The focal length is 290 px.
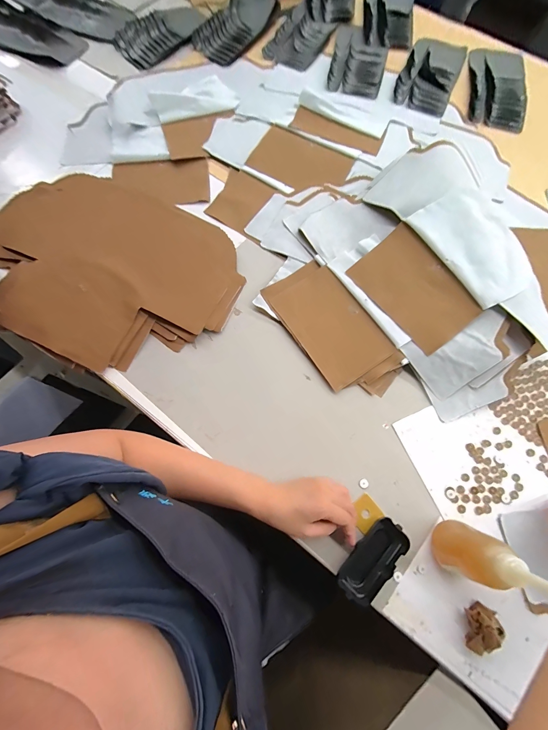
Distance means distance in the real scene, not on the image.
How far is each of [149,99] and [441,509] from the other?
3.210ft

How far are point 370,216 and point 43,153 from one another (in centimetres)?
70.9

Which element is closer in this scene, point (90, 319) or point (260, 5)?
point (90, 319)

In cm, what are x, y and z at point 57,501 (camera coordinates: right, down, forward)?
(-16.5, 10.5, 21.9)

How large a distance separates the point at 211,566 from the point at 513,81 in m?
1.136

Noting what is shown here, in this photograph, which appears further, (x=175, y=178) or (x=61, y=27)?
(x=61, y=27)

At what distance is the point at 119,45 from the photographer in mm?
741

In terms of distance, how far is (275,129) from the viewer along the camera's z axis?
2.150 feet

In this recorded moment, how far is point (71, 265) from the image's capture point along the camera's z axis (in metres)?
0.499

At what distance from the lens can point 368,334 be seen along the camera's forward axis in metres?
0.502

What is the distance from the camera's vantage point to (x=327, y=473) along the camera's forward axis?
44.7 centimetres

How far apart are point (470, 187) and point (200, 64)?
0.692 m

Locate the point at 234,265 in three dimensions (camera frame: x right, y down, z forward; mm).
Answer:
(-75, -183, 559)

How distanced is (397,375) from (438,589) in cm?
30.8

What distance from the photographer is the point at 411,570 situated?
399 millimetres

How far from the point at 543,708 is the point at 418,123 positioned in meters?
0.963

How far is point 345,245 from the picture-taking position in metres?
0.548

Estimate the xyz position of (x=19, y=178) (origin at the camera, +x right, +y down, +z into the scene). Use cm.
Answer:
(-54.3, -39.4, 64.3)

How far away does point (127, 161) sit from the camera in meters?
0.638

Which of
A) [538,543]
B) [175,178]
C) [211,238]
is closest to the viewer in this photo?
[538,543]

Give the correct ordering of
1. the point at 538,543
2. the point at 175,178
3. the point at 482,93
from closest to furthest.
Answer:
the point at 538,543
the point at 175,178
the point at 482,93

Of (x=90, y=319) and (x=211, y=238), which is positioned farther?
(x=211, y=238)

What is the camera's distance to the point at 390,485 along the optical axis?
0.441m
